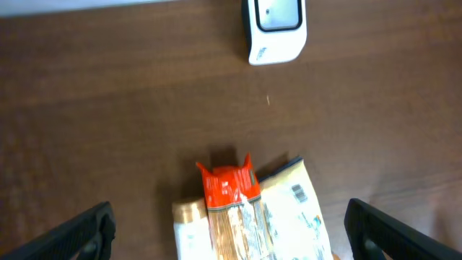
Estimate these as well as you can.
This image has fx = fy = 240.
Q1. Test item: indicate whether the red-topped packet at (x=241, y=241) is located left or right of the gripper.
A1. Right

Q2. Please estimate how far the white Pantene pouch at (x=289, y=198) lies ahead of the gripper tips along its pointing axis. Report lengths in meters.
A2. 0.195 m

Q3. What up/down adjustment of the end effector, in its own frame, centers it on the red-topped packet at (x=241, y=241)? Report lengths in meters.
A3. Down by 0.209 m

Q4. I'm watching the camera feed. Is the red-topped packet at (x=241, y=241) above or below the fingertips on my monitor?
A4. Below

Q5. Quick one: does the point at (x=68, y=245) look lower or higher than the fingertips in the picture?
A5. Lower

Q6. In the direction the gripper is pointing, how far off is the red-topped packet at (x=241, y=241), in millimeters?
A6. 153 mm

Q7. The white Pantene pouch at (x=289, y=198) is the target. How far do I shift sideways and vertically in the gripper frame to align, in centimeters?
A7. Right by 8.6 cm; down by 17.0 cm

